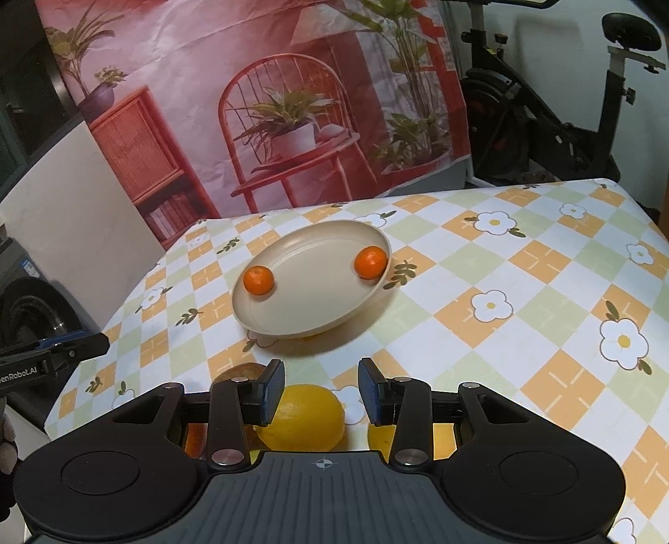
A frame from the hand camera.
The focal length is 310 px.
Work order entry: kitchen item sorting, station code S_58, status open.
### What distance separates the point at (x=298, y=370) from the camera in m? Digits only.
0.290

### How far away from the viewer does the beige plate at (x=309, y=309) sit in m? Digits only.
0.343

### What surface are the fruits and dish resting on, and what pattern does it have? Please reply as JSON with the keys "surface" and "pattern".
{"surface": "table with a cloth or cover", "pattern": "orange, green and white checks with white flowers"}

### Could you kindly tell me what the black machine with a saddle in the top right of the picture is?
An exercise bike

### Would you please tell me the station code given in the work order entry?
The station code is S_58.

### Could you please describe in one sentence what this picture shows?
A black two-fingered gripper is in front of some yellow fruit and a beige plate holding two small orange fruits, on a table with a checked floral cover.

